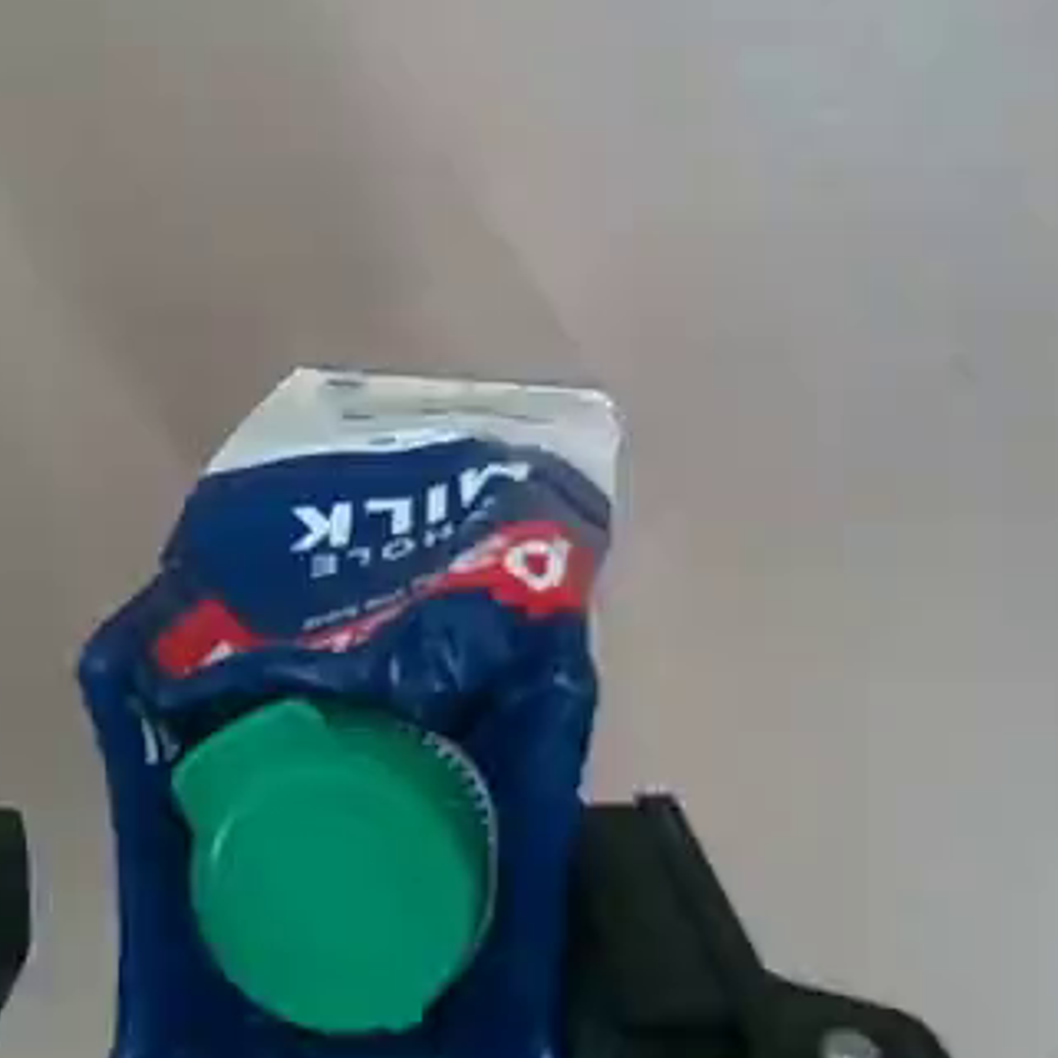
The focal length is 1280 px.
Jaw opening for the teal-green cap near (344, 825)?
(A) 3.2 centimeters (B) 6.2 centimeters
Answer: A
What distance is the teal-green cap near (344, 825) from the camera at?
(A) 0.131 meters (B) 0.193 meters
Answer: A
